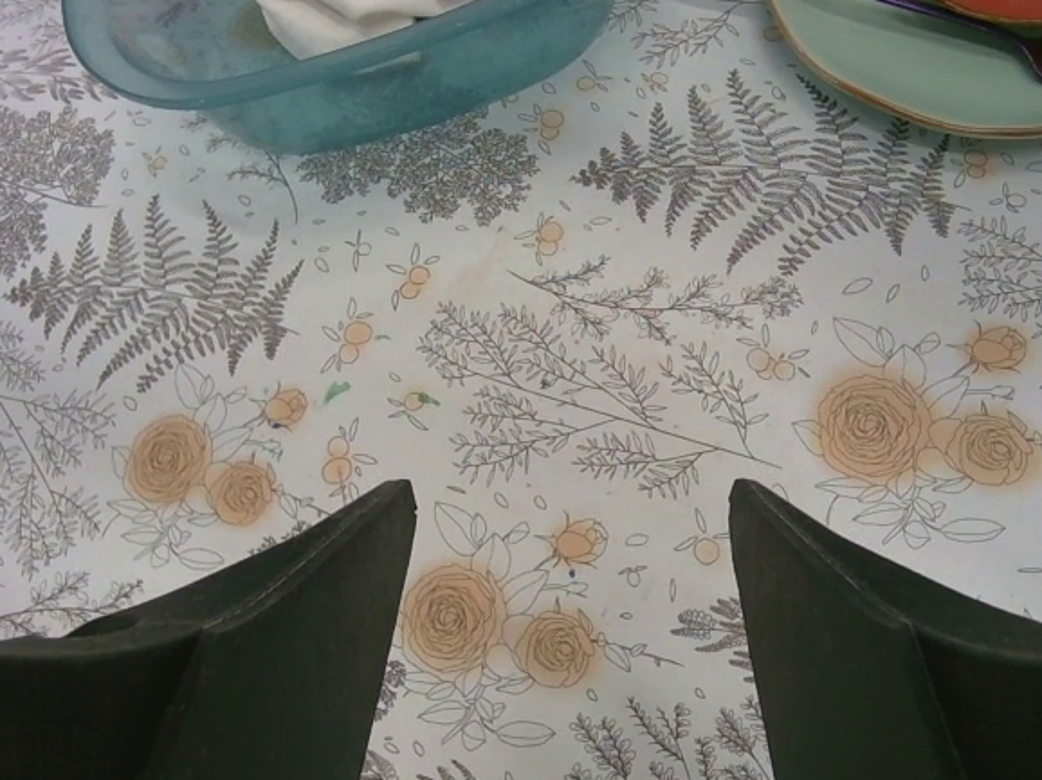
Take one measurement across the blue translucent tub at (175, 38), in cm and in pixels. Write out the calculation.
Physical span: about 19.6 cm
Opposite edges: (82, 60), (572, 60)
Span in the image = 572 - 82 = 490 px
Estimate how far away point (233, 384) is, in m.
0.311
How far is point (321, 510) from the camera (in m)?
0.286
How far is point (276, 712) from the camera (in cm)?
8.3
